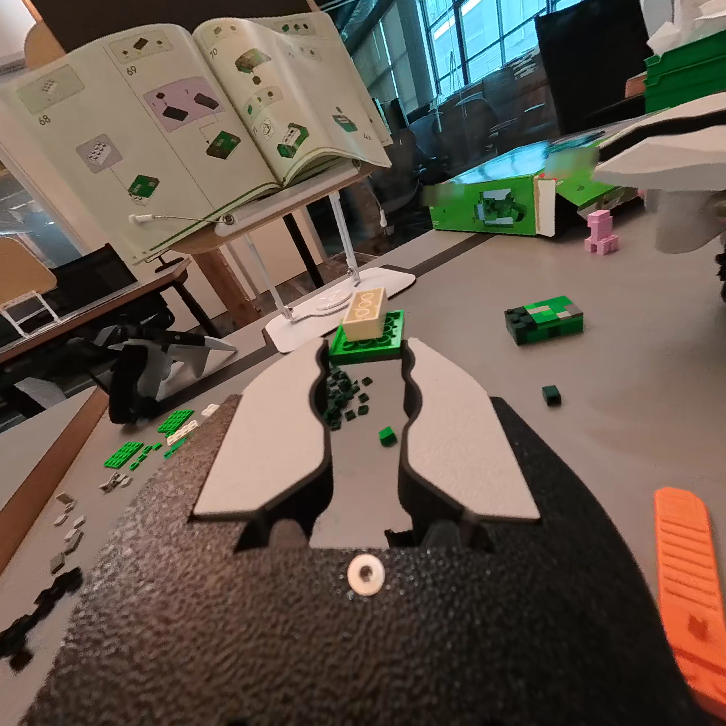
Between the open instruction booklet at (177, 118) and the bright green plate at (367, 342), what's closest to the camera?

That's the bright green plate.

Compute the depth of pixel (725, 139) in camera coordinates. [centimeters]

Pixel (725, 139) sits about 13.4 centimeters away.

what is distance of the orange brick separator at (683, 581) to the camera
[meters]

Its depth is about 0.109 meters.

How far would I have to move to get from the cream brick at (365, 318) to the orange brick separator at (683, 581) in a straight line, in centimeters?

Roughly 15.1 centimeters.

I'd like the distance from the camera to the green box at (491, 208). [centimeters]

Its depth is about 45.6 centimeters.

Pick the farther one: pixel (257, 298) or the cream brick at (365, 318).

Probably pixel (257, 298).

